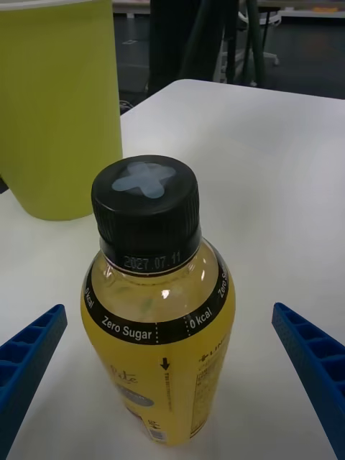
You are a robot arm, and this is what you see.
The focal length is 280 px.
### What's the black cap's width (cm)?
Probably around 2.8 centimetres.

